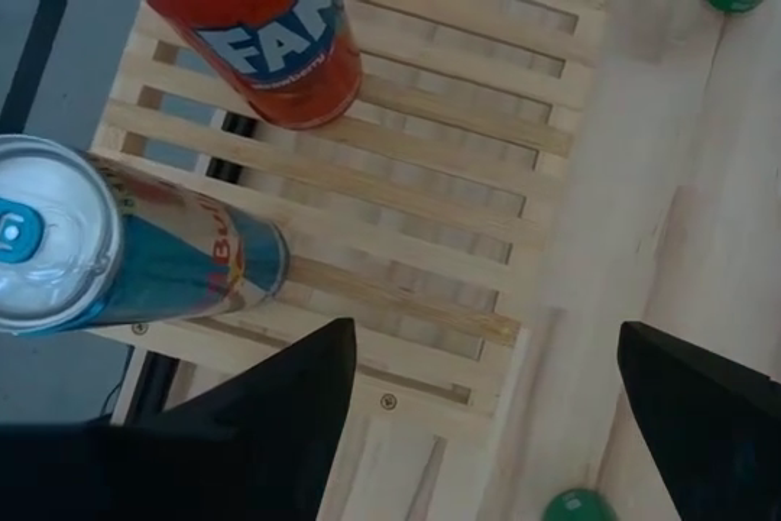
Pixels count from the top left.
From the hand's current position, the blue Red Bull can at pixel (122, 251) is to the left.
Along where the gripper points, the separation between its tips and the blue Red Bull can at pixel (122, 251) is 1.8 cm.
